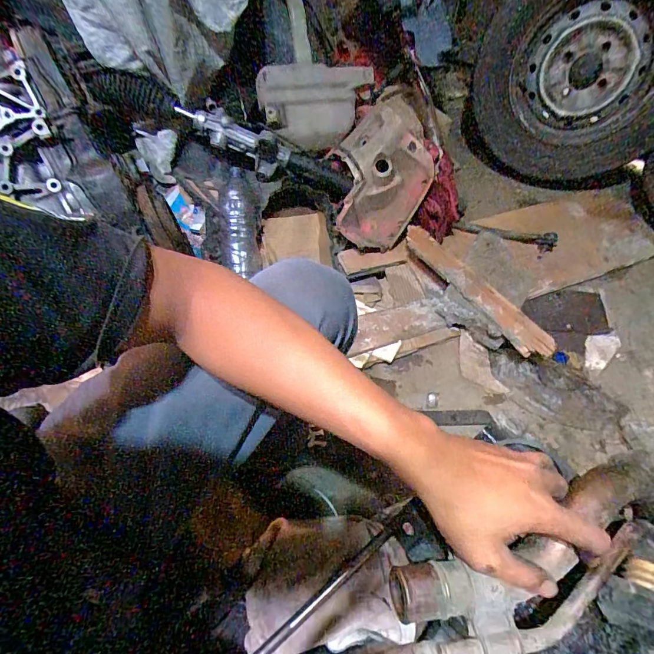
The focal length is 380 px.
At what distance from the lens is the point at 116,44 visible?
27.94 inches

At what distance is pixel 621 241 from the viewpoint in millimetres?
1035

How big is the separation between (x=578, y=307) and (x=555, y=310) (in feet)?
0.22

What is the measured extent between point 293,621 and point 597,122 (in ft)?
4.45

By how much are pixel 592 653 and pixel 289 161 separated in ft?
3.07

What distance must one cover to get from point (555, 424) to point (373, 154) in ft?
2.35

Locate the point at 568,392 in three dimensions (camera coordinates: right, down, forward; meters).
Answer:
(0.521, 0.141, 0.826)

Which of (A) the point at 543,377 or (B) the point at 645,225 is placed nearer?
(A) the point at 543,377

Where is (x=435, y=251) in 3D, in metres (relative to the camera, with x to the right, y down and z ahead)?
(0.257, -0.178, 0.906)

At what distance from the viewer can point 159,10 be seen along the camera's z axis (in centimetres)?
68.0

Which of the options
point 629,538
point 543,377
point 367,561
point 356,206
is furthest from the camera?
point 356,206

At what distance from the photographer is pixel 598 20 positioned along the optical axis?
0.92 metres

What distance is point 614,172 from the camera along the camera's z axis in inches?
43.89

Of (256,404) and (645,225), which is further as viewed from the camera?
(645,225)

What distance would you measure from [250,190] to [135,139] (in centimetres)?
28.1

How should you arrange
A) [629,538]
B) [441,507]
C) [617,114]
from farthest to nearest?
[617,114]
[629,538]
[441,507]

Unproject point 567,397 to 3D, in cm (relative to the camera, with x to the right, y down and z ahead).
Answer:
(51.6, 15.1, 82.0)

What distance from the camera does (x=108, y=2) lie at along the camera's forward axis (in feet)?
2.10

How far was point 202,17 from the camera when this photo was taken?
0.81 m

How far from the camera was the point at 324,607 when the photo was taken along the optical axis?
0.54 metres

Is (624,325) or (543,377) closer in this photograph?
(543,377)

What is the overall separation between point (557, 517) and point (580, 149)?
1194 mm

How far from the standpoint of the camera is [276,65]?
81.6 cm
